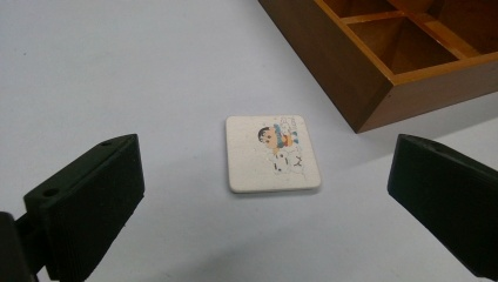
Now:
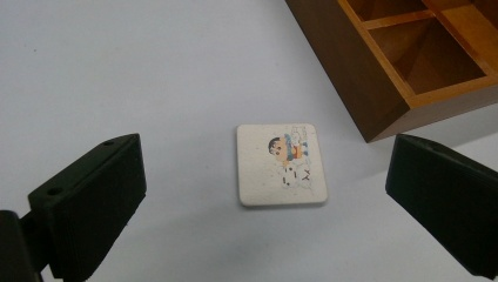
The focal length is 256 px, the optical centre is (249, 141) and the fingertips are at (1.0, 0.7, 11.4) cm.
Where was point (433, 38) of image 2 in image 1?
[407, 36]
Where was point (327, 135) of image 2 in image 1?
[316, 127]
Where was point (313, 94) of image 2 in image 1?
[299, 91]
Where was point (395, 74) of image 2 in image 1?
[375, 58]
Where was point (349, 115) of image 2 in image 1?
[336, 109]
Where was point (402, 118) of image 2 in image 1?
[386, 98]
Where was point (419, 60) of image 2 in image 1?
[398, 57]
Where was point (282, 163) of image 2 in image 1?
[272, 150]
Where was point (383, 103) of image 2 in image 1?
[367, 88]
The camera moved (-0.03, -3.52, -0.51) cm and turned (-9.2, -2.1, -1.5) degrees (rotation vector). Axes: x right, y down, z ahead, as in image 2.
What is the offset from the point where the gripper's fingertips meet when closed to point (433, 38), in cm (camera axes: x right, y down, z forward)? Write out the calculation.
Same point in image 1: (407, 36)
Lens distortion: small
Corrected for the turn = (407, 36) rotated by (9.2, 2.1, 1.5) degrees = (438, -14)
Parallax in y = -14 - 38 = -52 px
Pixels from centre = -14 - 141 = -155 px
Depth = (focal length × move down - pixels from centre × move ahead) / parallax = (256 × (-3.52) - (-155) × (-0.51)) / (-52) = (-901.12 - 79.05) / (-52) = -980.17 / (-52) = 18.8 cm
Right of the camera ≈ 13.7 cm
Down from the camera ≈ -7.7 cm
Offset = (right, down, depth) - fingertips = (13.7, -7.7, 18.8) - (1.0, 0.7, 11.4) = (12.7, -8.4, 7.4) cm
Between the fingers? no
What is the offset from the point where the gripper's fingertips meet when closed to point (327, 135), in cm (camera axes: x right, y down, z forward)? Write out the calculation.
Same point in image 1: (316, 127)
Lens distortion: small
Corrected for the turn = (316, 127) rotated by (9.2, 2.1, 1.5) degrees = (329, 87)
Parallax in y = 87 - 135 = -48 px
Pixels from centre = 87 - 141 = -54 px
Depth = (focal length × move down - pixels from centre × move ahead) / parallax = (256 × (-3.52) - (-54) × (-0.51)) / (-48) = (-901.12 - 27.54) / (-48) = -928.66 / (-48) = 19.3 cm
Right of the camera = (x - centre x) × depth / focal length = (327 - 249) × 19.3 / 256 = 5.9 cm
Down from the camera = (y - centre y) × depth / focal length = (135 - 141) × 19.3 / 256 = -0.5 cm
Offset = (right, down, depth) - fingertips = (5.9, -0.5, 19.3) - (1.0, 0.7, 11.4) = (4.9, -1.2, 7.9) cm
Between the fingers? no
